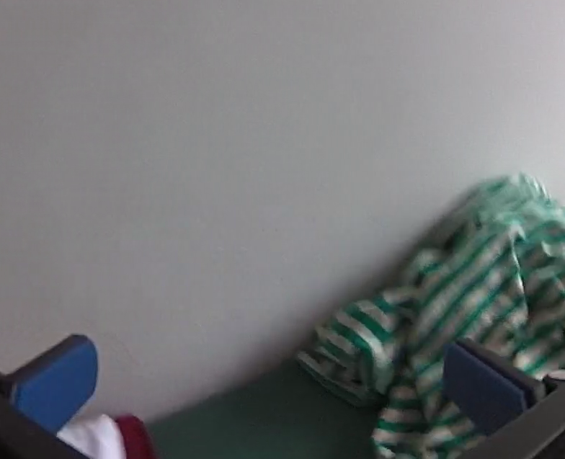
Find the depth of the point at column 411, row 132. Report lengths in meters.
0.421 m

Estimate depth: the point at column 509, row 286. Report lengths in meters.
0.382 m

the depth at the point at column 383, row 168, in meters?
0.430 m

